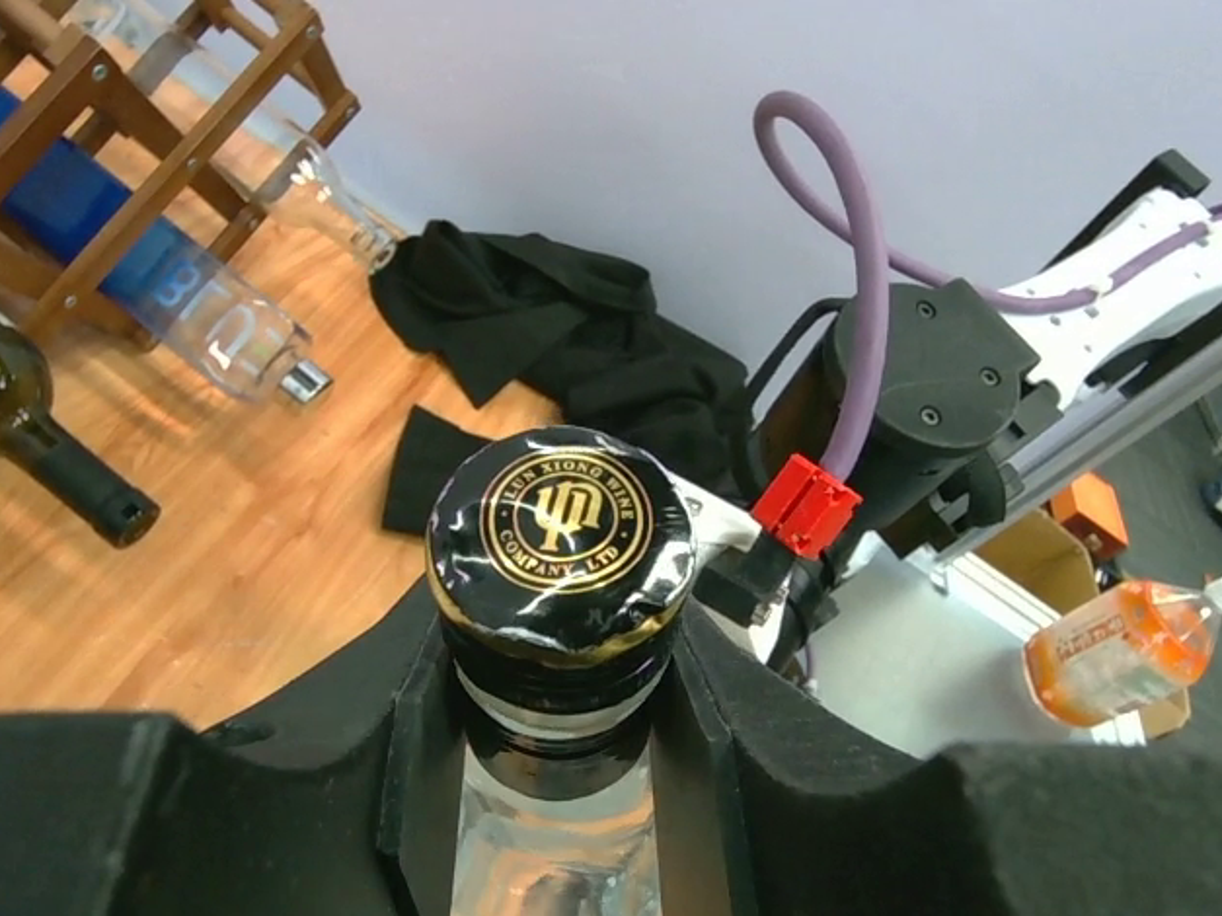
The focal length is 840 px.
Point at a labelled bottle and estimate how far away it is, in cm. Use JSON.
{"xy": [1121, 653], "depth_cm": 78.1}
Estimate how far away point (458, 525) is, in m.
0.095
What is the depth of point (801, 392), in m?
0.256
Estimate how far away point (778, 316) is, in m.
0.826
